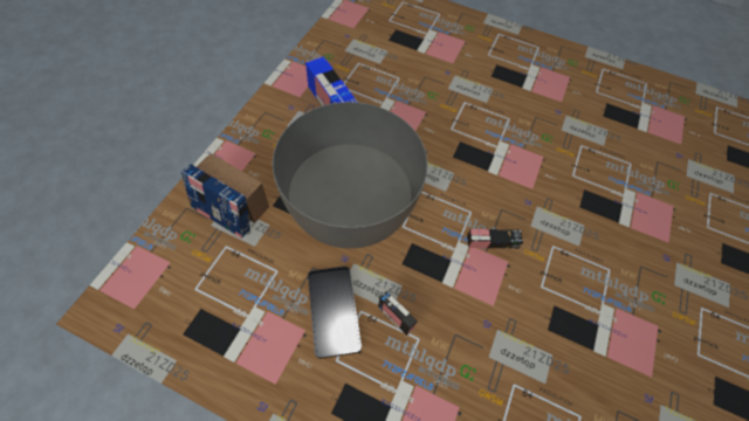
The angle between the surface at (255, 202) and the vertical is 0°.
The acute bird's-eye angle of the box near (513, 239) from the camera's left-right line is 0°.
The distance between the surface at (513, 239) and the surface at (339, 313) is 273 mm.
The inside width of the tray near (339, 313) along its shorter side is 56 mm.
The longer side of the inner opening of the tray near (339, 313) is 115 mm.
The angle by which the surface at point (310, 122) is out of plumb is 4°.
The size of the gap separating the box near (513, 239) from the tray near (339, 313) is 180 mm.
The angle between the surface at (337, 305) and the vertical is 90°.
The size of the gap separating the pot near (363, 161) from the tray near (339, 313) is 28 mm.
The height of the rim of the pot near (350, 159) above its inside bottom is 87 mm.
